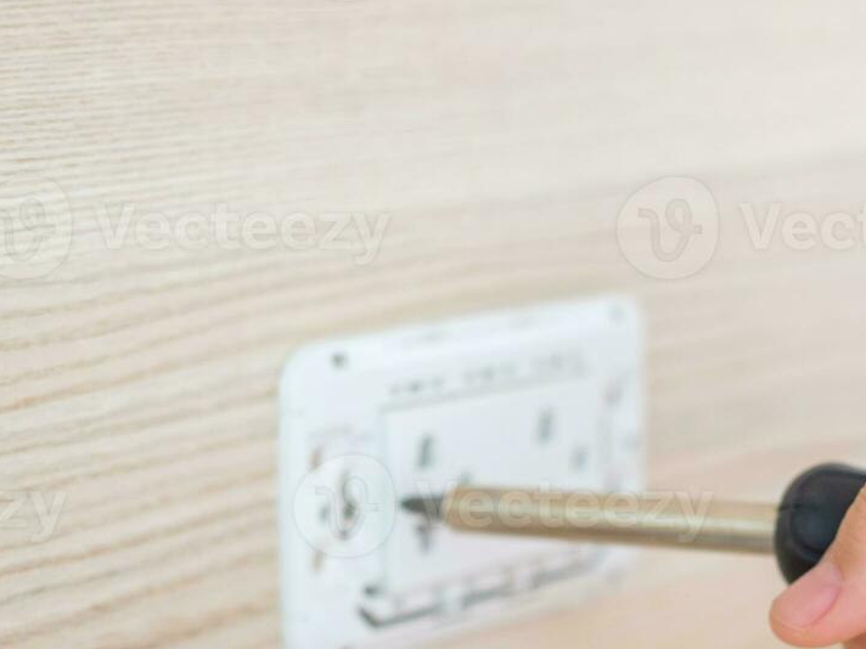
true distance the spot at pixel 148,467 to the electrical box at 438,447: 0.086 m
depth at the electrical box: 0.626 m
more distant: the spot at pixel 476,282 or the spot at pixel 33,569: The spot at pixel 476,282
depth reading for the spot at pixel 578,236: 0.661 m
the spot at pixel 148,467 depth (from camera): 0.563 m
distance between the spot at pixel 578,236 and the spot at pixel 33,569: 0.184 m
